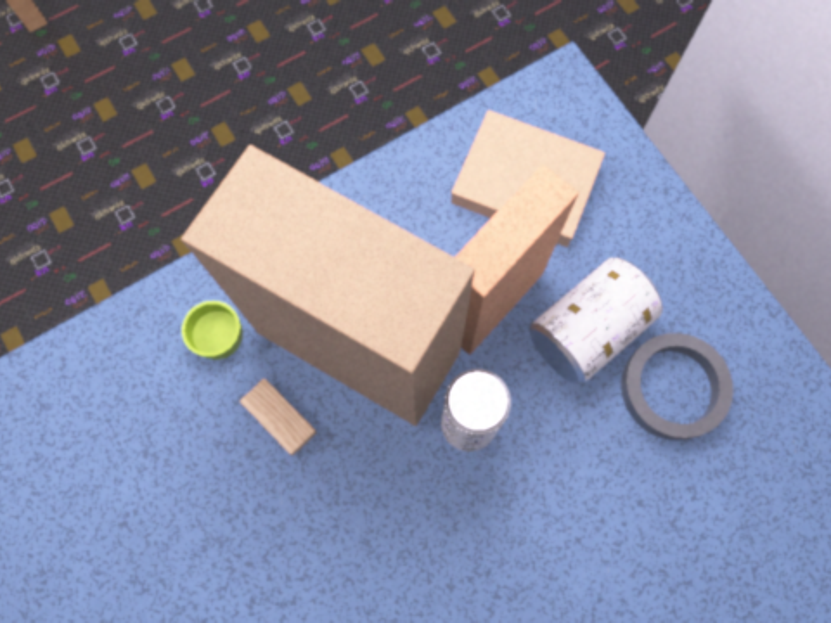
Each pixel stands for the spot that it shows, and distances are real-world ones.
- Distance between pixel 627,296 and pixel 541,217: 157 mm
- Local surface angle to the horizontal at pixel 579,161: 0 deg
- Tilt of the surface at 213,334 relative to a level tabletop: 0 deg
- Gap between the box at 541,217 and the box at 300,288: 6 mm
